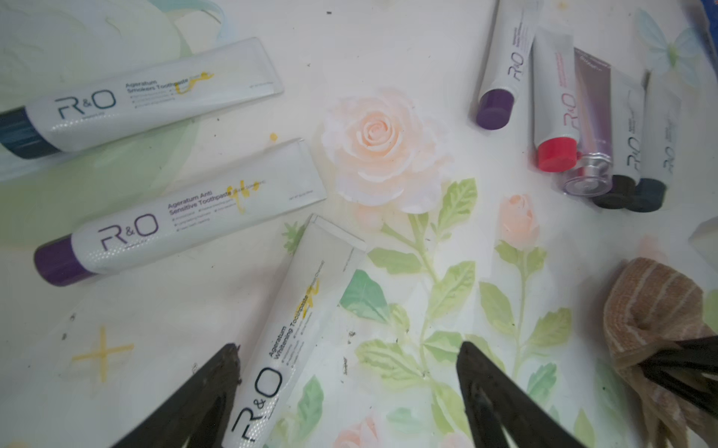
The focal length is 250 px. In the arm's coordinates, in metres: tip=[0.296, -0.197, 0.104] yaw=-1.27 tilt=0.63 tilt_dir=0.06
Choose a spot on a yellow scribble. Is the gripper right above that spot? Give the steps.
Yellow scribble: pixel (312, 293)
Where the gripper would land: (335, 313)
Offset right in the image ~ -0.017 m
Offset up in the image ~ 0.014 m
Image right, in the arm's axes = (cos(yaw), sin(yaw)) = (cos(-1.27), sin(-1.27)) = (0.296, -0.955)
Image up, in the arm's axes = (-sin(yaw), cos(yaw)) = (0.955, 0.296)
Move = offset right * image right + offset up * image up = -0.017 * (0.296, -0.955) + 0.014 * (0.955, 0.296) = (0.008, 0.020) m
New position = tip + move = (0.296, -0.197) + (0.008, 0.020) = (0.304, -0.177) m
Length of the move = sqrt(0.008**2 + 0.020**2) = 0.022 m
Lined up (within 0.02 m)? 0.022 >= 0.02, so no
